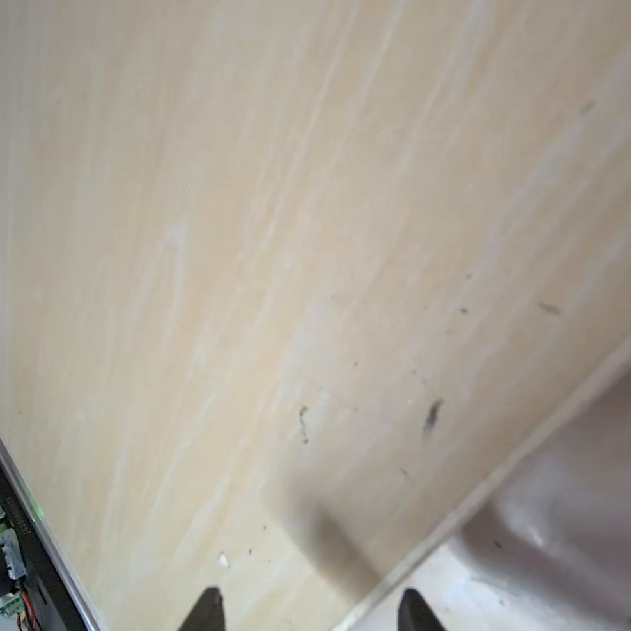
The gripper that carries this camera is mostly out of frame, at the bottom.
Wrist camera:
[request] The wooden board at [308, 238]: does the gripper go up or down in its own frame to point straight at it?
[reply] up
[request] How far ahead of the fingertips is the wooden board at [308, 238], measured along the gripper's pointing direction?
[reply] 33 millimetres
